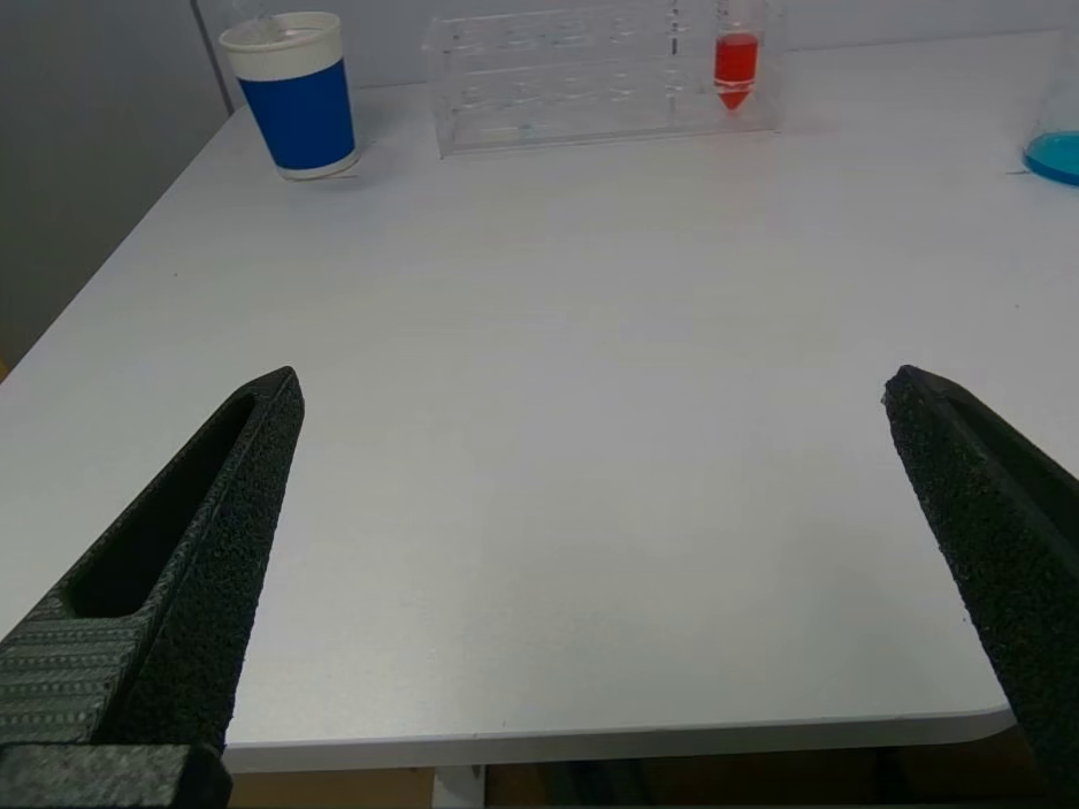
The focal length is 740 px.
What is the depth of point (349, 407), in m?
0.33
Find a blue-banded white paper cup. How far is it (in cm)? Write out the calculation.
Pixel: (287, 61)
Edge pixels: (249, 102), (347, 89)
Size in the image = sqrt((347 - 249)^2 + (102 - 89)^2) = 99 px
Actual size ≈ 6.6 cm
Depth = focal length * actual size / size in the image = 740 * 6.6 / 99 = 49.3 cm
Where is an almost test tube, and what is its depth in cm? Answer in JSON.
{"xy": [732, 67], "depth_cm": 50.5}
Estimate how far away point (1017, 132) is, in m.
0.50
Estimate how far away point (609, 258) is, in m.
0.41
